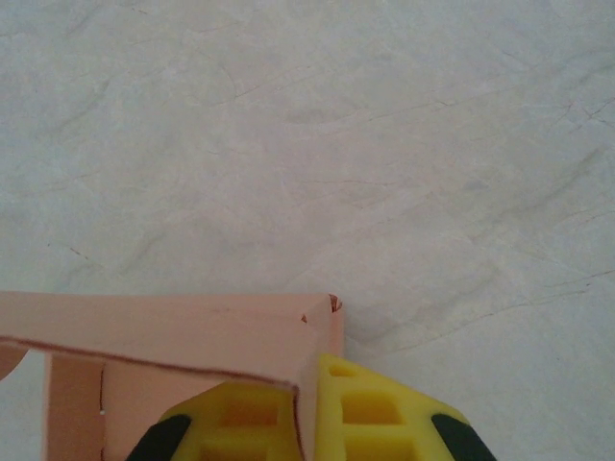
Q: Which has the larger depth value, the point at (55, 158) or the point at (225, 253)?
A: the point at (55, 158)
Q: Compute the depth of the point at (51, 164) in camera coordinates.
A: Roughly 0.292 meters.
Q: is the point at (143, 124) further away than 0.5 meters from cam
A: No
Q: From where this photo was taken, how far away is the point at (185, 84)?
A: Looks like 0.289 meters.
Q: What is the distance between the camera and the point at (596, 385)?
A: About 0.198 meters from the camera.
